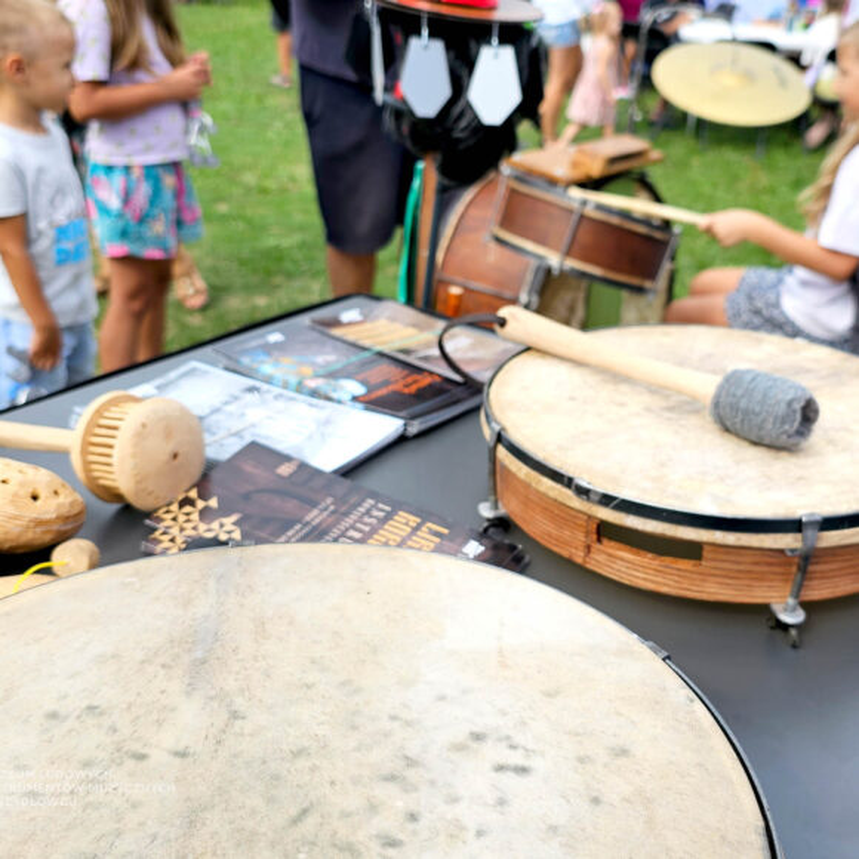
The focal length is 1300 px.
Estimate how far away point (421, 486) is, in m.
1.45
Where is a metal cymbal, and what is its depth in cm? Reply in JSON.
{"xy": [730, 83], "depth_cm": 308.9}
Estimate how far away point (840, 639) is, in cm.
126.1
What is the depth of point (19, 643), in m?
1.07
